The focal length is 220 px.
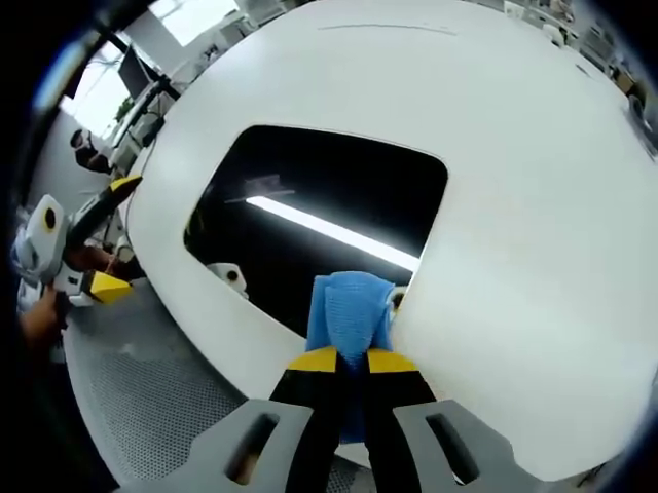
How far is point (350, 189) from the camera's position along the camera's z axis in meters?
0.156

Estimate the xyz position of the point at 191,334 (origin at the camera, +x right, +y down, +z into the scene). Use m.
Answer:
(-0.157, 0.086, 0.172)

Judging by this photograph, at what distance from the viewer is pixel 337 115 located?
0.612 feet

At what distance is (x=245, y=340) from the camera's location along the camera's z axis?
15.6 centimetres

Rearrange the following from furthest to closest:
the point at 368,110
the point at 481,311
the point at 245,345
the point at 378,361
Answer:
the point at 368,110, the point at 245,345, the point at 481,311, the point at 378,361

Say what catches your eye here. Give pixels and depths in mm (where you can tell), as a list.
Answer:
- mirror (319, 205)
- ceiling light strip (329, 231): 152 mm
- blue cloth (350, 306): 105 mm

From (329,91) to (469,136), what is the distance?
0.526ft

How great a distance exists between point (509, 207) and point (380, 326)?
13.0cm

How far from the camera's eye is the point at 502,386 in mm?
100

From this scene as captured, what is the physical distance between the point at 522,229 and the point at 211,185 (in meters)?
0.300

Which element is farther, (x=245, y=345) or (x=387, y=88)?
(x=387, y=88)

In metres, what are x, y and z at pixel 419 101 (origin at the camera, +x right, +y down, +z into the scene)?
(0.076, -0.150, 0.168)

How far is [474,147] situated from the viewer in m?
0.144

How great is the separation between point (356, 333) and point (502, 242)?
0.118 meters

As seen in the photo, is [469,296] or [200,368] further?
[200,368]

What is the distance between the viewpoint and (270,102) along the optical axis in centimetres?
22.4

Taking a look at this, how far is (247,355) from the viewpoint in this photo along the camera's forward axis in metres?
0.152

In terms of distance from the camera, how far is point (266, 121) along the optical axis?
21.3 cm
